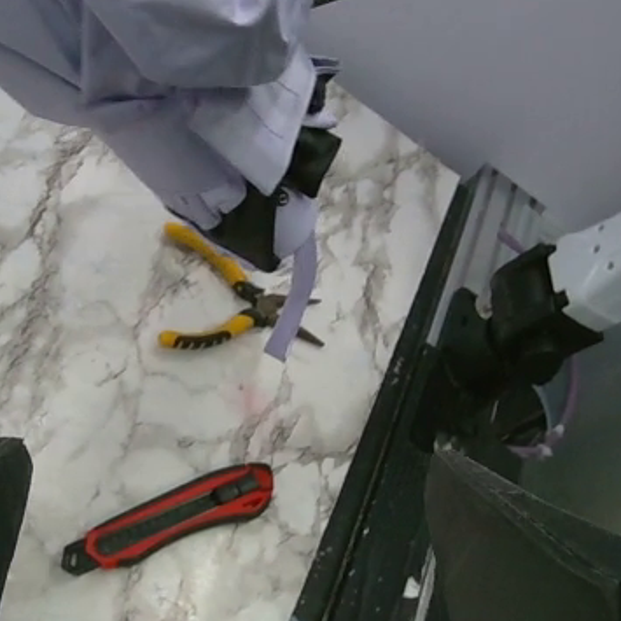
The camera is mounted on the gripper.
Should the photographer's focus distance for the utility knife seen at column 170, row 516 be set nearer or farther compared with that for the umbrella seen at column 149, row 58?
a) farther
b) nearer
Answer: a
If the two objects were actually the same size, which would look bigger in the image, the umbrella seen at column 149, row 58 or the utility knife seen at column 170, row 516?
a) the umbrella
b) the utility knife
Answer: a
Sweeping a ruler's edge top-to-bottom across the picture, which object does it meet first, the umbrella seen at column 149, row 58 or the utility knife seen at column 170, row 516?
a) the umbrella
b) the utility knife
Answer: a
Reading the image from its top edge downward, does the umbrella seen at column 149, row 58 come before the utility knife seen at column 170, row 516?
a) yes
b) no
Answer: a
